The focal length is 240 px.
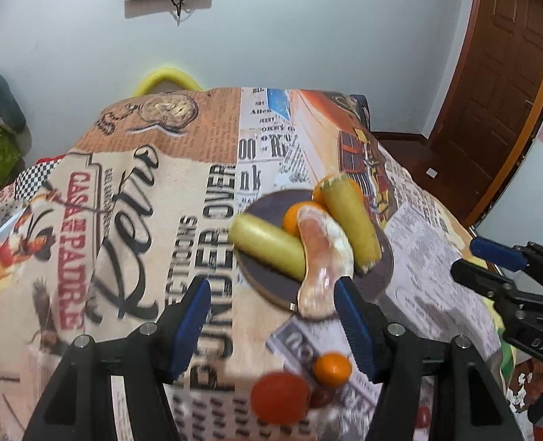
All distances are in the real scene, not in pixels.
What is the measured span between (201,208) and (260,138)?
7.80 inches

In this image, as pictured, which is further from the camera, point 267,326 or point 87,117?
point 87,117

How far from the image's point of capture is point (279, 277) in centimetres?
25.0

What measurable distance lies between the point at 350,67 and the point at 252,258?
1.490 metres

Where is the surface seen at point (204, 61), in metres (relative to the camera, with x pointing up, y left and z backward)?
(0.800, 0.340, -0.997)

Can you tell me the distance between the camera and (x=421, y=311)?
9.62 inches

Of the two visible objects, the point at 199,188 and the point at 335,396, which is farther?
the point at 199,188

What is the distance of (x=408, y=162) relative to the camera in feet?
5.330

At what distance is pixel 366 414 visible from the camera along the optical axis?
0.521 feet

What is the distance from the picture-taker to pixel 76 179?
29.1cm

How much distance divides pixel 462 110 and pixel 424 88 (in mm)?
369

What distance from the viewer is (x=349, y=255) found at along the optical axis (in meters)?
0.215

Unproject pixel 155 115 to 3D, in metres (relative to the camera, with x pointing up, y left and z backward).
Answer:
(0.201, 0.223, -0.399)

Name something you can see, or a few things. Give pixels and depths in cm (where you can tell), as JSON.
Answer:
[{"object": "printed cloth", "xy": [154, 200], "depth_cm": 31.2}, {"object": "wooden door", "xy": [502, 82]}]

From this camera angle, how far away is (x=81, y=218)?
0.846 feet

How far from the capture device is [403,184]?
1.350 feet

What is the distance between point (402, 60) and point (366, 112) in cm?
59.0

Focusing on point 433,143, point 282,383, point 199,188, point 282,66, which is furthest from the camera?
point 433,143
